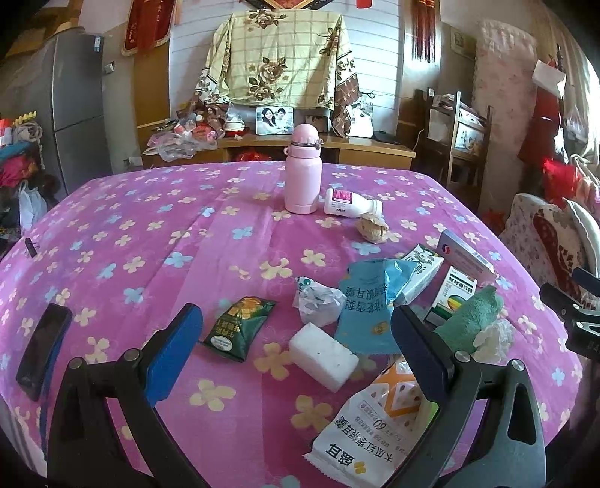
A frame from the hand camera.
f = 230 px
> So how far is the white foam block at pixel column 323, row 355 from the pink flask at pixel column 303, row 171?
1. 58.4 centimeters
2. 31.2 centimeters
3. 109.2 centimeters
2
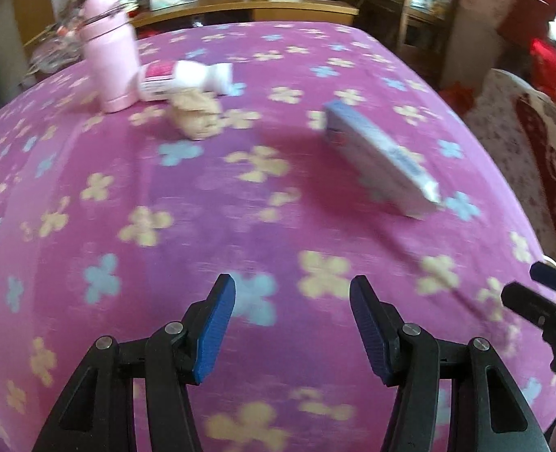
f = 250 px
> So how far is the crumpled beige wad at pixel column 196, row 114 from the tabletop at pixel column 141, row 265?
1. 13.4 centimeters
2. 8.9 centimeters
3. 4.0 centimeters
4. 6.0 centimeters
1
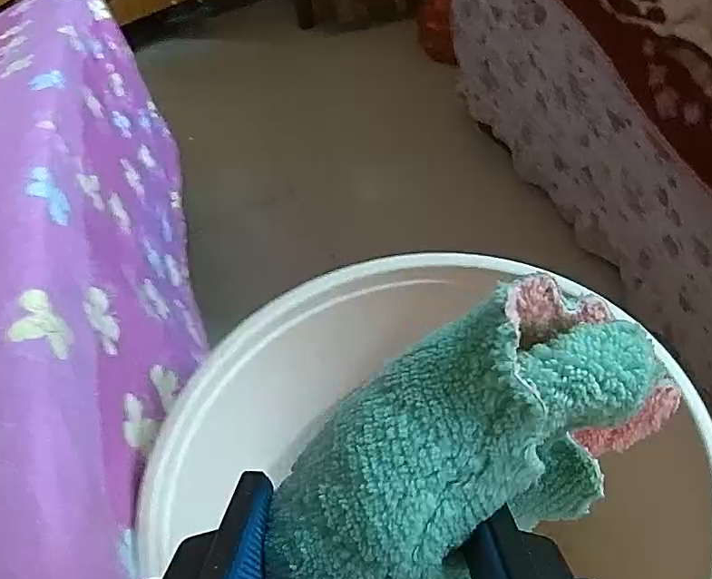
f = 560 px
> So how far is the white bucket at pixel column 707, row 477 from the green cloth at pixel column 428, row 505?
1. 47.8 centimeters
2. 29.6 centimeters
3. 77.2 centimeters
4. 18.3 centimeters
4
